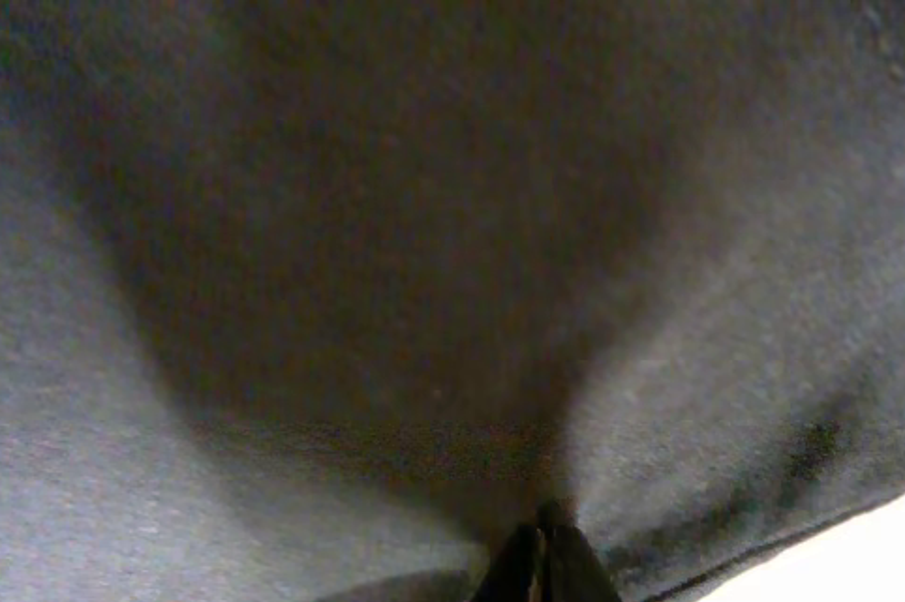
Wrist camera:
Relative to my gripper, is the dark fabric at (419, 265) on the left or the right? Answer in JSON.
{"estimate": "left"}
